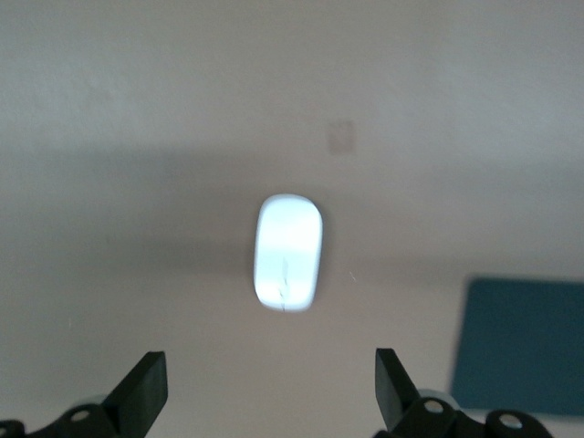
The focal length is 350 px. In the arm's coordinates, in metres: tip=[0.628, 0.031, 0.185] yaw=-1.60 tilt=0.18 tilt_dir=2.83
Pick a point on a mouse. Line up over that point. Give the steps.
Mouse: at (287, 253)
Spot straight below the gripper: (293, 239)
Error right in the image ≈ -0.006 m
Error up in the image ≈ -0.014 m
Image right, in the arm's axes = (cos(yaw), sin(yaw)) = (cos(-1.60), sin(-1.60)) = (-0.029, -1.000)
Image up, in the arm's axes = (-sin(yaw), cos(yaw)) = (1.000, -0.029)
Move = error right × image right + error up × image up = -0.006 × (-0.029, -1.000) + (-0.014) × (1.000, -0.029) = (-0.014, 0.006) m
Target = tip + move = (0.628, 0.031) + (-0.014, 0.006) = (0.614, 0.037) m
Length of the move = √((-0.014)² + 0.006²) = 0.015 m
Already lined up (within 0.02 m)? 0.015 < 0.02, so yes
